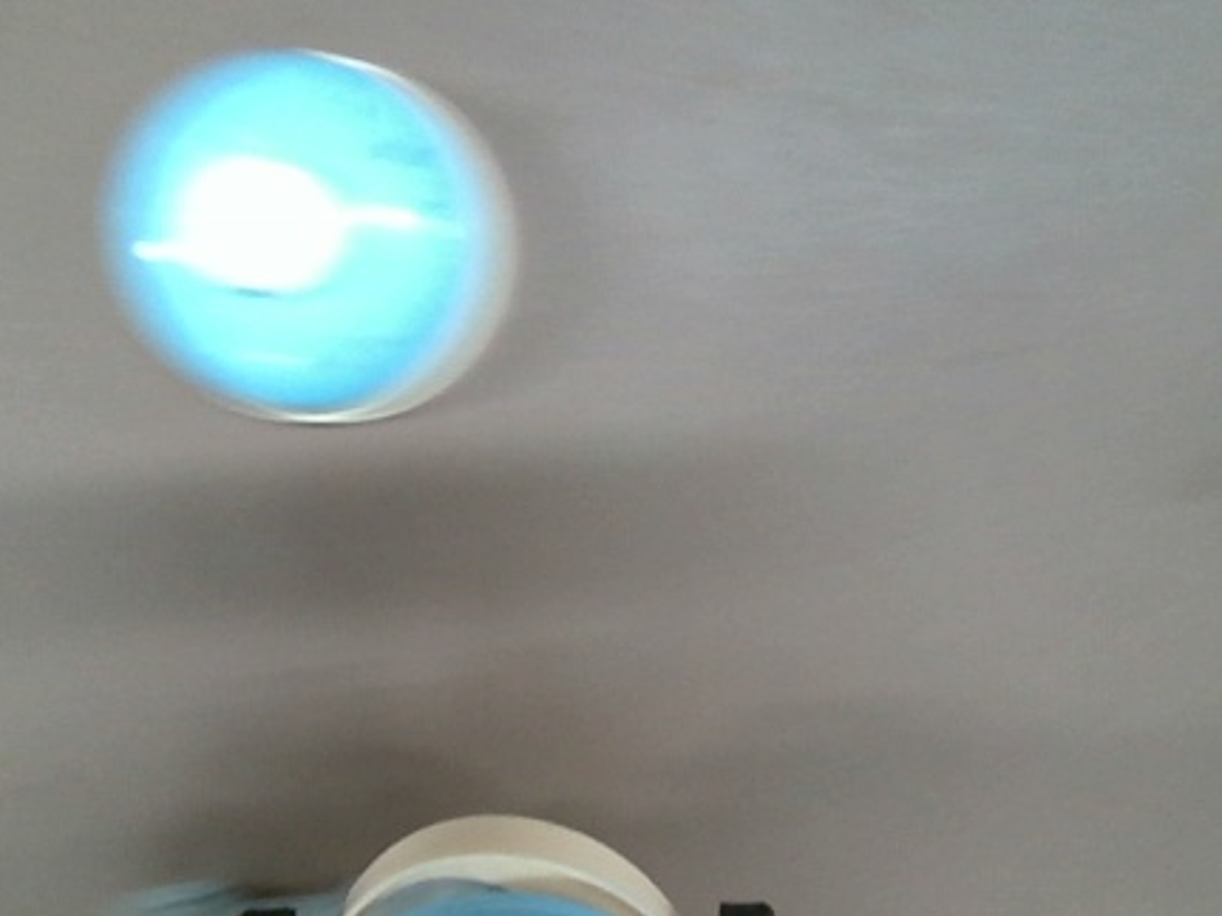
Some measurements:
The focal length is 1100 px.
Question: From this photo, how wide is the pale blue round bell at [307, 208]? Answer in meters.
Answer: 0.077 m.

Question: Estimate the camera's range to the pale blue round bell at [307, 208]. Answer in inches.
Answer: 6.6 in.

